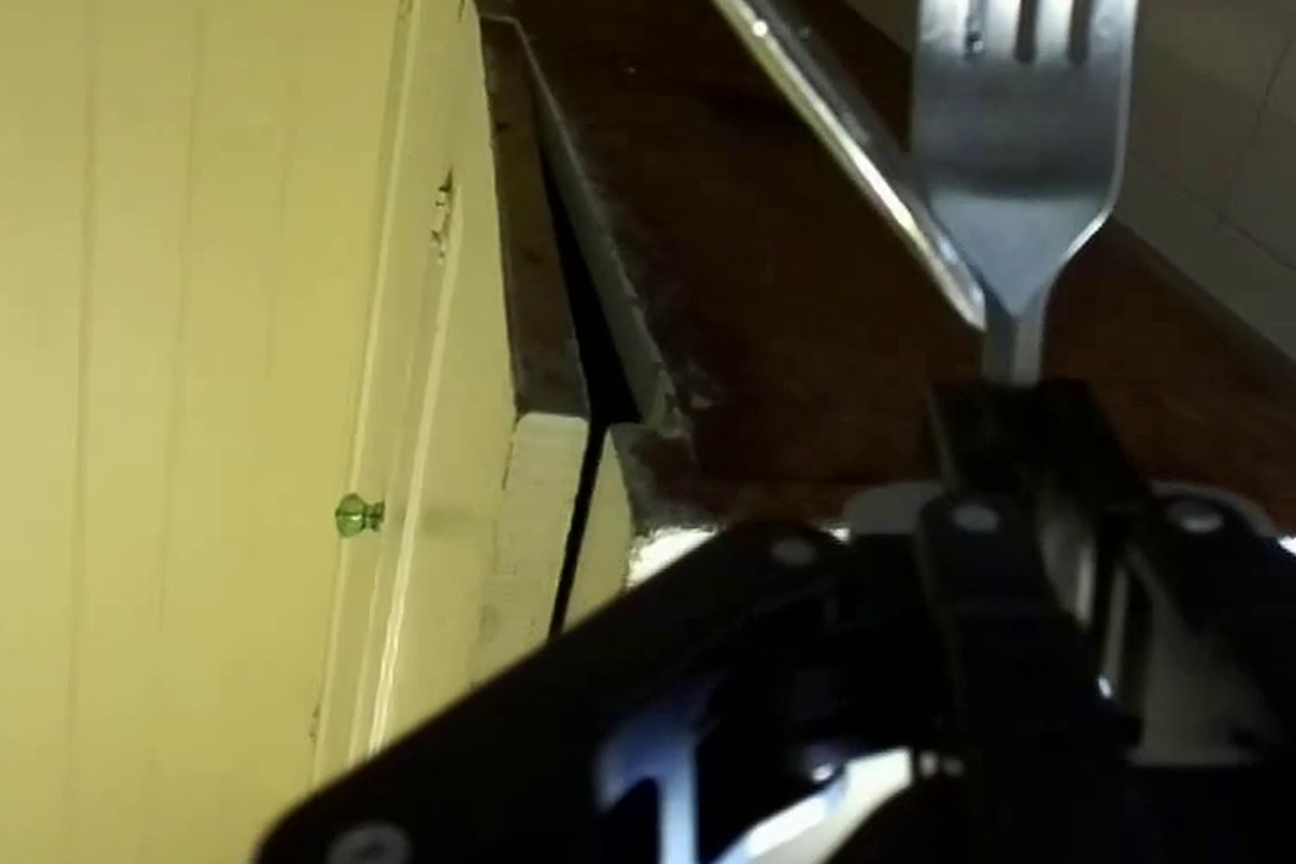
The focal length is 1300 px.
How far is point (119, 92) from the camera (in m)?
1.128
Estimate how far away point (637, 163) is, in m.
0.540
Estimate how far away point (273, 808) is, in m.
1.552
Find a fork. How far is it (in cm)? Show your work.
Position in the image: (1019, 62)
Opposite edges: (914, 86), (1127, 109)
Span in the image = sqrt((1127 - 914)^2 + (109 - 86)^2) = 214 px
True span: about 2.7 cm
Distance from the camera = focal length * true span / span in the image = 1300 * 2.7 / 214 = 16.4 cm
